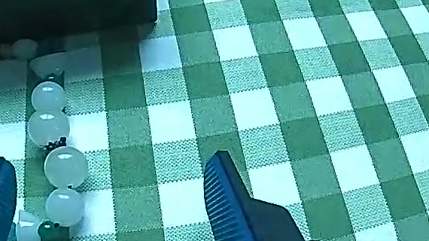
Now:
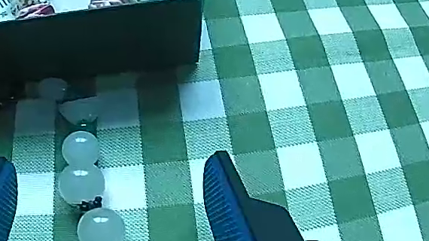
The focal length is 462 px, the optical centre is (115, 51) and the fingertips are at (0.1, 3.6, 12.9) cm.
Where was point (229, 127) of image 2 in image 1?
[185, 76]
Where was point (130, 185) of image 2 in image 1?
[94, 129]
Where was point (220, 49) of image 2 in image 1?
[177, 9]
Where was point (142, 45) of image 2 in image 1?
[103, 3]
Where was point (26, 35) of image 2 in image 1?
out of view
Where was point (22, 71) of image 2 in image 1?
out of view
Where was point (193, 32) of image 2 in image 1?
out of view
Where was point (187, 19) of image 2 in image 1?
out of view
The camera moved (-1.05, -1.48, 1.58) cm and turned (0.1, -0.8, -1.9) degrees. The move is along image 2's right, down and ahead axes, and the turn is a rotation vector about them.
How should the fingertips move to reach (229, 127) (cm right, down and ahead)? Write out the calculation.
Match in image 1: (185, 76)
Lens distortion: small
Corrected for the turn = (185, 76) rotated by (-0.1, 0.8, 1.9) degrees = (191, 79)
Parallax in y = 79 - 127 = -48 px
Pixels from centre = 79 - 51 = 28 px
Depth = (focal length * move down - pixels from centre * move ahead) / parallax = (462 * (-1.48) - 28 * 1.58) / (-48) = (-683.76 - 44.24) / (-48) = -728 / (-48) = 15.2 cm
Right of the camera: about 3.9 cm
Down from the camera: about 2.6 cm
Offset = (right, down, depth) - fingertips = (3.9, 2.6, 15.2) - (0.1, 3.6, 12.9) = (3.8, -1.0, 2.3) cm
Would closing now pinch that exact spot? no
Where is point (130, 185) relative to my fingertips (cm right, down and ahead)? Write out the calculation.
Match in image 1: (94, 129)
Lens distortion: small
Corrected for the turn = (94, 129) rotated by (-0.1, 0.8, 1.9) degrees = (98, 129)
Parallax in y = 129 - 185 = -56 px
Pixels from centre = 129 - 51 = 78 px
Depth = (focal length * move down - pixels from centre * move ahead) / parallax = (462 * (-1.48) - 78 * 1.58) / (-56) = (-683.76 - 123.24) / (-56) = -807 / (-56) = 14.4 cm
Right of the camera = (x - centre x) * depth / focal length = (130 - 115) * 14.4 / 462 = 0.5 cm
Down from the camera = (y - centre y) * depth / focal length = (185 - 51) * 14.4 / 462 = 4.2 cm
Offset = (right, down, depth) - fingertips = (0.5, 4.2, 14.4) - (0.1, 3.6, 12.9) = (0.4, 0.6, 1.5) cm
Would closing now pinch that exact spot? maybe
